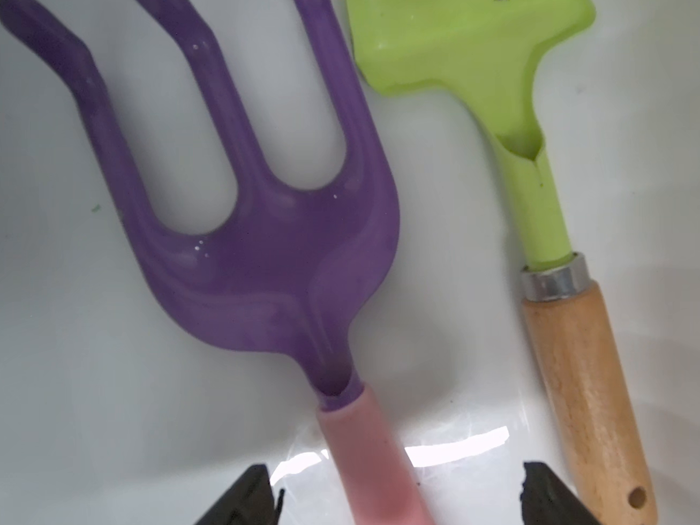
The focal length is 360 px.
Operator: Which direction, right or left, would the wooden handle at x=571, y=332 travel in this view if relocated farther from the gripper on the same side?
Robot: right
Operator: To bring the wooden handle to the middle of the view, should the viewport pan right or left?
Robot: right
